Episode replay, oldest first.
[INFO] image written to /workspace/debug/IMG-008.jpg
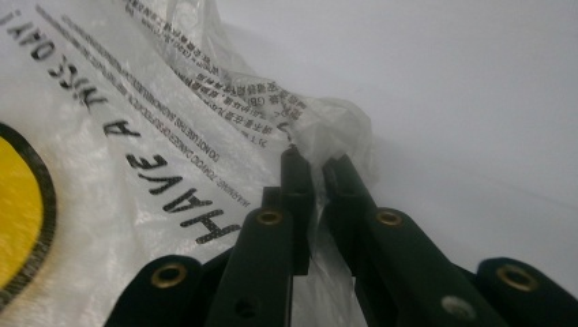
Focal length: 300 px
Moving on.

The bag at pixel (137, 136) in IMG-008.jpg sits 143 mm from the camera.
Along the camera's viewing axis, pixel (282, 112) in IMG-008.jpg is 142 mm out.
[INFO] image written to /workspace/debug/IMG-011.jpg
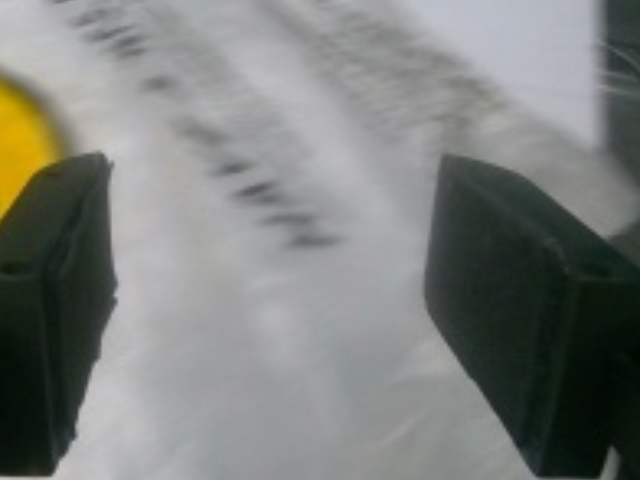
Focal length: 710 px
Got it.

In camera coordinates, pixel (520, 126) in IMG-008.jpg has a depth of 157 mm.
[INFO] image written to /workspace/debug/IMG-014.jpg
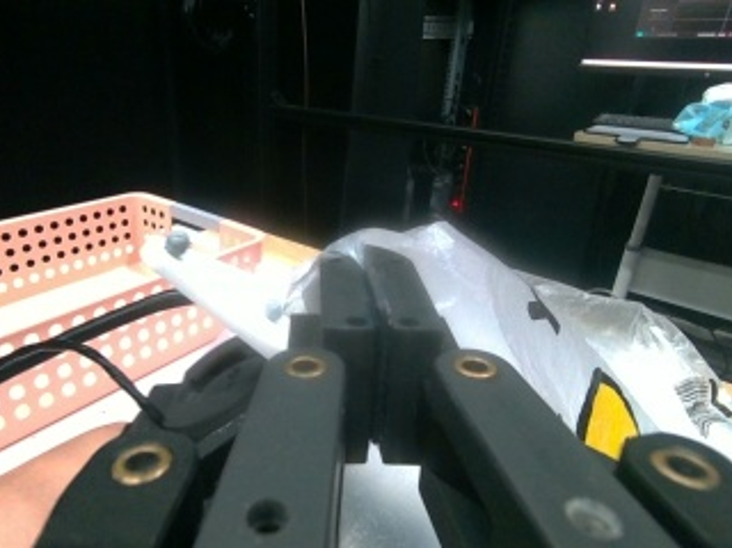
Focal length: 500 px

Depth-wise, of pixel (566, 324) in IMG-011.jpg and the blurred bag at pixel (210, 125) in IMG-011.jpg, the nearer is pixel (566, 324) in IMG-011.jpg.
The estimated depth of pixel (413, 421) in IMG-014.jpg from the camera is 83 mm.
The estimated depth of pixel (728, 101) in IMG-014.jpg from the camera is 1090 mm.
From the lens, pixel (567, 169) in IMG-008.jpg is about 144 mm away.
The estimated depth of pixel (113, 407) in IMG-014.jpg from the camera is 335 mm.
